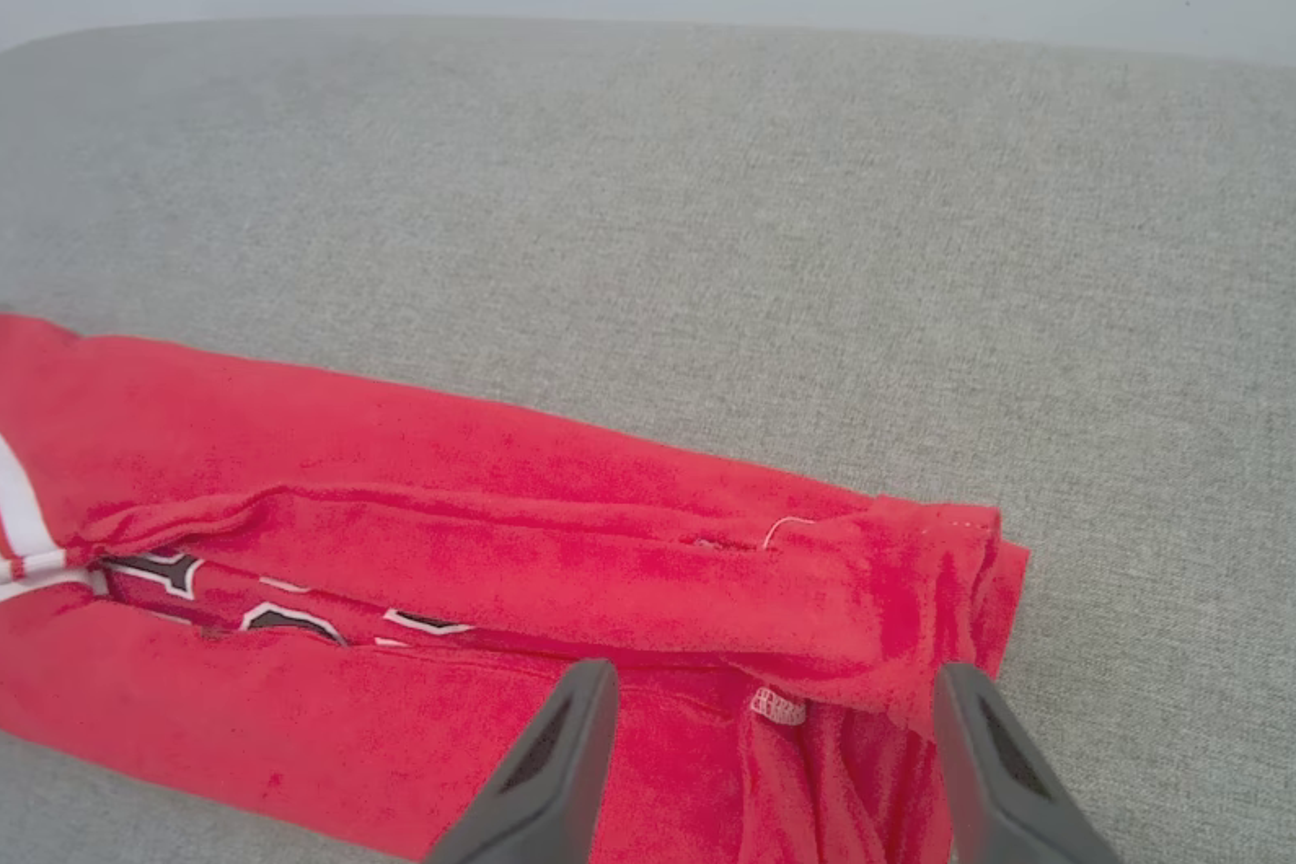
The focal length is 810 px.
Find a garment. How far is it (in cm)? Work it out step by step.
Location: (253, 576)
Opposite edges: (312, 828), (408, 388)
Apparent span = sqrt((408 - 312)**2 + (828 - 388)**2) = 450 px
True span ~ 13.3 cm
Distance = focal length * true span / apparent span = 810 * 13.3 / 450 = 23.9 cm
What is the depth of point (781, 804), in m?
0.19
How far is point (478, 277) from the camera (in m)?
0.30
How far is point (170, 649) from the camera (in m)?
0.23
